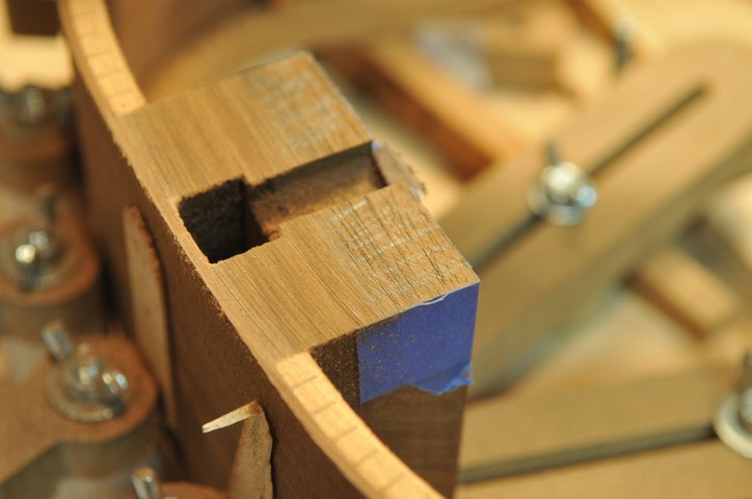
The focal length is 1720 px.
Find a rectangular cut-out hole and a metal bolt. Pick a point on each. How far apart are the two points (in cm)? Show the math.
Rectangular cut-out hole: at (273, 202), depth: about 41.5 cm
Metal bolt: at (37, 243), depth: about 47.3 cm
Gap in the image plane: about 6.9 cm
Depth gap = 47.3 - 41.5 = 5.8 cm
Total distance = sqrt(gap in the image plane^2 + depth gap^2) = sqrt(6.9^2 + 5.8^2) = 9.0 cm
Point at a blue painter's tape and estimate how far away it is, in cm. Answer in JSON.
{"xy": [421, 348], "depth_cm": 39.9}
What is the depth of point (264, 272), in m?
0.393
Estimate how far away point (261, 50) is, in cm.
62.4
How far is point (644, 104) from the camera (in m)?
0.588
